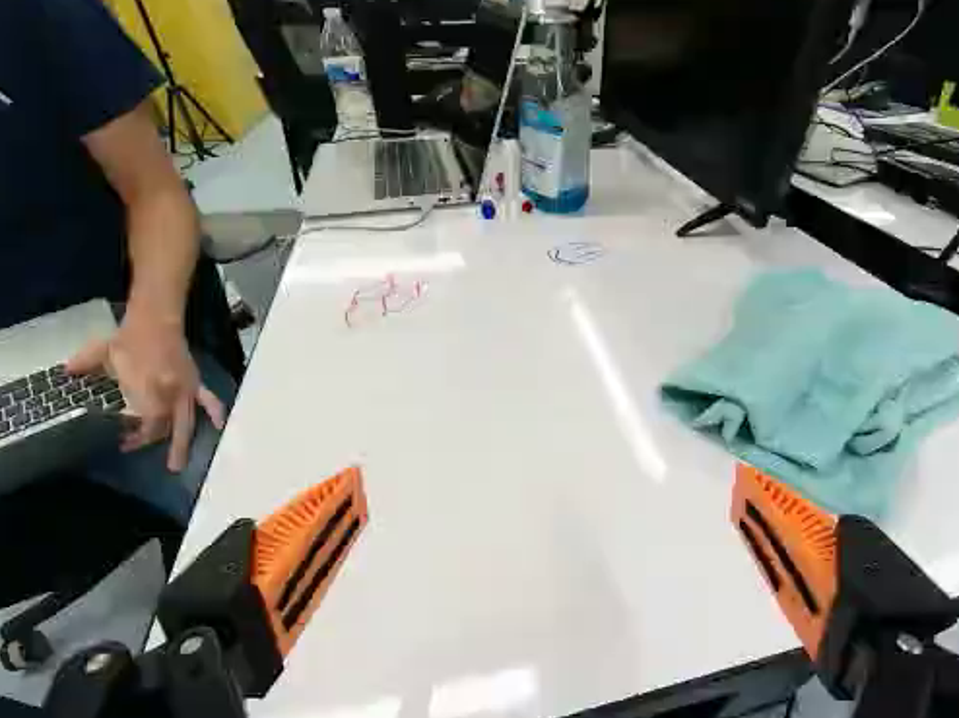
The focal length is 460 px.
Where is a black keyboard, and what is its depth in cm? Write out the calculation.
Position in the image: (408, 165)
Opposite edges: (375, 169), (445, 169)
Span in the image = 445 - 375 = 70 px
True span ≈ 10.6 cm
Depth = focal length × true span / span in the image = 460 × 10.6 / 70 = 69.7 cm
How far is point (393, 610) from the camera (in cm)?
22.1
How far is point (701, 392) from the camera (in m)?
0.312
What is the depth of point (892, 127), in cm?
85.6
